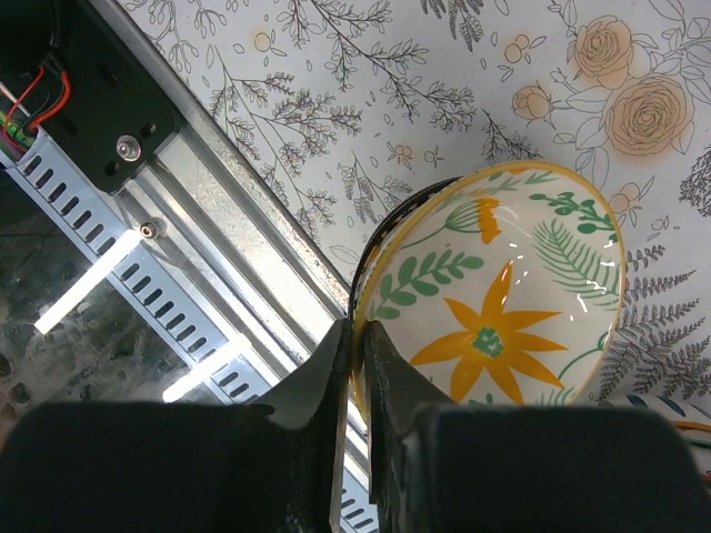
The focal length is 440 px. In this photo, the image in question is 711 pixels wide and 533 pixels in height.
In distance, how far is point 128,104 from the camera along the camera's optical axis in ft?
0.799

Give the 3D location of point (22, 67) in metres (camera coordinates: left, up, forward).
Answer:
(0.182, 0.111, 0.233)

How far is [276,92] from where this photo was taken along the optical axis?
239mm

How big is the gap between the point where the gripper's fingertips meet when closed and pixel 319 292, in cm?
12.9

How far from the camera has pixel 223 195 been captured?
26.3 cm

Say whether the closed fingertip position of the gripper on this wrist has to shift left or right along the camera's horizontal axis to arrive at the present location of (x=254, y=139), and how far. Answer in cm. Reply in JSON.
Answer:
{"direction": "left", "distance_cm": 5.9}

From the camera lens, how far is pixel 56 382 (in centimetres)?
32.8

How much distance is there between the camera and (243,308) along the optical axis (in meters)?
0.286

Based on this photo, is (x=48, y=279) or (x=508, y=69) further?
(x=48, y=279)

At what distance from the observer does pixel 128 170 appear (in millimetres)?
257

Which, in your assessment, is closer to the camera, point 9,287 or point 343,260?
point 343,260

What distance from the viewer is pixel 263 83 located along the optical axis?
239mm

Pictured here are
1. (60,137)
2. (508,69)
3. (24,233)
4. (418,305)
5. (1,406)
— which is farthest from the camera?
(1,406)

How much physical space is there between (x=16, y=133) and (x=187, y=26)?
0.135 metres

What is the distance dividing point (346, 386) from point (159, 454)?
58mm

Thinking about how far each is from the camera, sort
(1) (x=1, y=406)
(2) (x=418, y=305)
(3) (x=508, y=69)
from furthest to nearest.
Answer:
(1) (x=1, y=406) → (3) (x=508, y=69) → (2) (x=418, y=305)

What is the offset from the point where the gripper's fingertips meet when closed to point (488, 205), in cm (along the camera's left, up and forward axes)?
(-5.0, 4.4, 1.8)

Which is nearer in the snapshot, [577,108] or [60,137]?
[577,108]

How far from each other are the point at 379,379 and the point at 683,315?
0.793 ft

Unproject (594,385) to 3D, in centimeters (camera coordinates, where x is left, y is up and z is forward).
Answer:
(-14.8, -7.2, 27.1)

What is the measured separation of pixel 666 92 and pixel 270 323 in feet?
0.838

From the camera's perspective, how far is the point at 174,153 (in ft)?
0.848

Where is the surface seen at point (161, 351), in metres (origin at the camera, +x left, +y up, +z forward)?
(0.140, -0.056, 0.306)

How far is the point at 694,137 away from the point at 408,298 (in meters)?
0.176

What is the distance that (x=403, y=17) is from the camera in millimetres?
219

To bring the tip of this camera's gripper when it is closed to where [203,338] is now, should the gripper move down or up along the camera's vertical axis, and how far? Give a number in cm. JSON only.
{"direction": "down", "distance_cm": 2.7}

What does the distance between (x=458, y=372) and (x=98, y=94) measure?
0.246 m
